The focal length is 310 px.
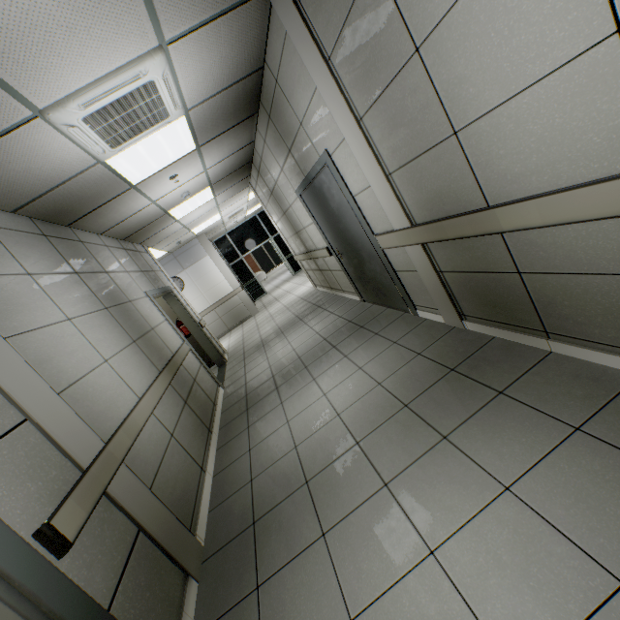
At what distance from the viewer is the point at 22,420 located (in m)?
1.79

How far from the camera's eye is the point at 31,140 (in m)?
2.36

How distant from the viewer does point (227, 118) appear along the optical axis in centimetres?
395

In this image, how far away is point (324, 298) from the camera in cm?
735

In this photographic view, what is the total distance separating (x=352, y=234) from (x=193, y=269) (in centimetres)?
794

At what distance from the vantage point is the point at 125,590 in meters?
1.71

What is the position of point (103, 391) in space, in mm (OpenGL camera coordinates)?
(-1733, -686, -2598)

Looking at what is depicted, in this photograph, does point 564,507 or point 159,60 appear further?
point 159,60

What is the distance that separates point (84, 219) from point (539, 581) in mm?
5373

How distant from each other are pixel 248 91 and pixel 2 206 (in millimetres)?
2778

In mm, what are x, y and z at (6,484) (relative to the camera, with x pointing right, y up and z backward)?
(-1478, -851, -1509)

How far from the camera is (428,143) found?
2.04 m

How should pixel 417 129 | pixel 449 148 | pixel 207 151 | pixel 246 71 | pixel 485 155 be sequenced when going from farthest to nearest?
pixel 207 151, pixel 246 71, pixel 417 129, pixel 449 148, pixel 485 155

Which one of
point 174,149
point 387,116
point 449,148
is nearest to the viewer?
point 449,148

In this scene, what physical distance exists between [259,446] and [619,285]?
10.4 feet

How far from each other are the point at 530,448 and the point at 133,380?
3326 mm

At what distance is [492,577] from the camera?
1.33 meters

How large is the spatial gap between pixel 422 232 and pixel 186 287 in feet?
31.3

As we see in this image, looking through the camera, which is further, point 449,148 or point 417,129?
point 417,129

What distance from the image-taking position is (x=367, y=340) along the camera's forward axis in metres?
4.04

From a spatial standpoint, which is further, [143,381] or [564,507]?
[143,381]

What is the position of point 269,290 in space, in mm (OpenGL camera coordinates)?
(-1980, 978, -15266)

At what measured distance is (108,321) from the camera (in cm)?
344
